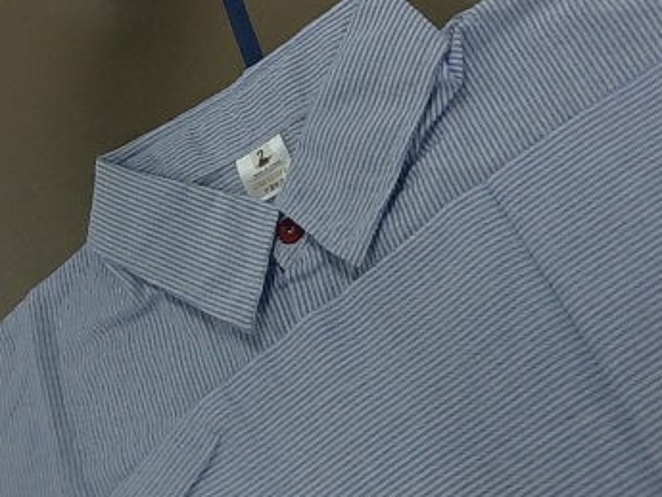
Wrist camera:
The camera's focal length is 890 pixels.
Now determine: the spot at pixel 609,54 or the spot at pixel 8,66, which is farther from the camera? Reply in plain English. In this photo, of the spot at pixel 609,54 and the spot at pixel 8,66, the more distant one is the spot at pixel 8,66.
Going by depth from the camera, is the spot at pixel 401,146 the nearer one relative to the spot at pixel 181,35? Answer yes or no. yes
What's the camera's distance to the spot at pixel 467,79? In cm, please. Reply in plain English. The distance between the lens and the spot at pixel 467,79 is 36.0 centimetres.
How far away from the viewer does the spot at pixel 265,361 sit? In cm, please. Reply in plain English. The distance between the lens and the spot at pixel 265,361 is 37.3 centimetres.
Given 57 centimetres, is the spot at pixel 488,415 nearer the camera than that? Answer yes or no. yes
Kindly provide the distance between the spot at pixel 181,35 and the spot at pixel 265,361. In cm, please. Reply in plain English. The straight-line distance between the spot at pixel 181,35 and the spot at pixel 265,361 is 17.1 centimetres.
